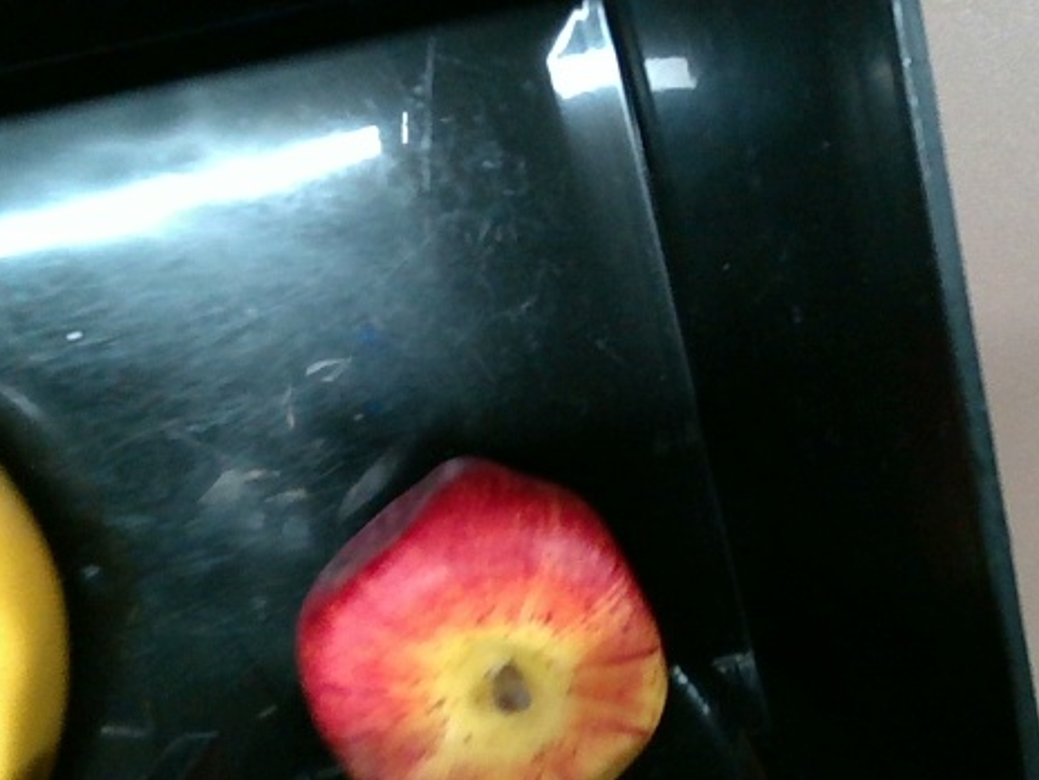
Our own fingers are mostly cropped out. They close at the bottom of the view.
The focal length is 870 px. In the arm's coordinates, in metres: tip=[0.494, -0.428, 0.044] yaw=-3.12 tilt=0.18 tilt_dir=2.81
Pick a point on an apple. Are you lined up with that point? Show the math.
Apple: pixel (482, 662)
Going straight down, the gripper lands at: (487, 750)
Offset right in the picture ≈ -0.002 m
Offset up in the picture ≈ 0.023 m
Picture right, in the arm's axes = (cos(yaw), sin(yaw)) = (cos(-3.12), sin(-3.12)) = (-1.000, -0.022)
Picture up, in the arm's axes = (-sin(yaw), cos(yaw)) = (0.022, -1.000)
Move = offset right × picture right + offset up × picture up = -0.002 × (-1.000, -0.022) + 0.023 × (0.022, -1.000) = (0.003, -0.023) m
Target = tip + move = (0.494, -0.428) + (0.003, -0.023) = (0.497, -0.451) m
Distance to move = √(0.003² + (-0.023)²) = 0.023 m
Lined up (within 0.02 m)? 0.023 ≥ 0.02, so no
